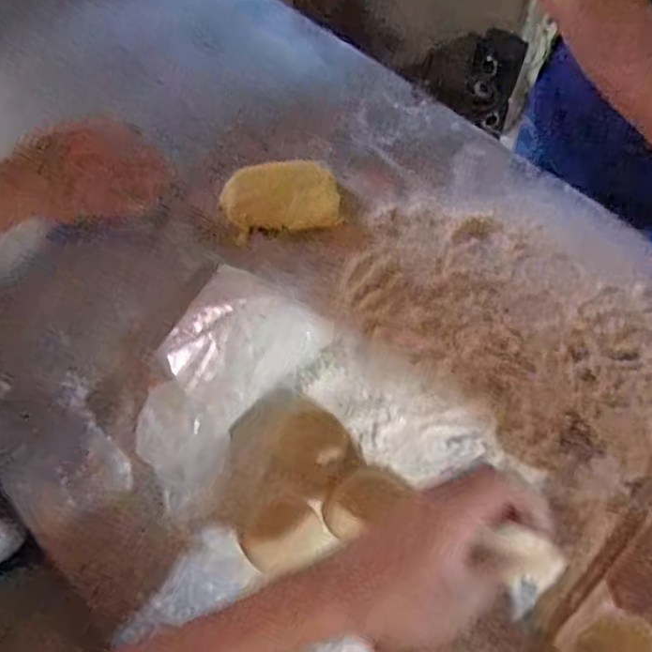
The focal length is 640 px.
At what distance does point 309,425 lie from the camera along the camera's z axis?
543mm

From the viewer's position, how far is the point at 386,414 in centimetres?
55.8

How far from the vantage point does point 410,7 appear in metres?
1.956

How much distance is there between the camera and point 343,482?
0.527m

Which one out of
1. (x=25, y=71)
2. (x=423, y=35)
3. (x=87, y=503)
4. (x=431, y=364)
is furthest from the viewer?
(x=423, y=35)

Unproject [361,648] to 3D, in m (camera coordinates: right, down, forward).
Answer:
(0.026, 0.232, 0.457)

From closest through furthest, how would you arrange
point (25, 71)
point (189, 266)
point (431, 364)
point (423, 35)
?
point (431, 364) < point (189, 266) < point (25, 71) < point (423, 35)

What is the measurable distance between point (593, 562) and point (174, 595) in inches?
12.68

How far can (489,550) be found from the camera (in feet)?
1.148

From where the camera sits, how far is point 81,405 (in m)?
0.559

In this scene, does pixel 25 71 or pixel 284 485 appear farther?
pixel 25 71

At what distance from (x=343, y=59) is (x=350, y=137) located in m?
0.130

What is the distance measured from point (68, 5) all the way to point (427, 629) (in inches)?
38.37

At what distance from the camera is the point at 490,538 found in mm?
350

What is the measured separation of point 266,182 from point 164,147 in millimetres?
121

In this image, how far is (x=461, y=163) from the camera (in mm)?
729

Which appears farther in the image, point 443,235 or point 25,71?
point 25,71

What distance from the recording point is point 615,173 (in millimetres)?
678

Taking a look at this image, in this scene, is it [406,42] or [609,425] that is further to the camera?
[406,42]

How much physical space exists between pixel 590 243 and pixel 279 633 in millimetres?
511

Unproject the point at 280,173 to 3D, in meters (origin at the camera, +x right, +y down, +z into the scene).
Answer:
(-0.048, -0.163, 0.680)

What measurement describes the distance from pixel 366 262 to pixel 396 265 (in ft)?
0.100

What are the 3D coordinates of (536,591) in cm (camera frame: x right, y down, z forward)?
(16.1, 20.3, 48.7)
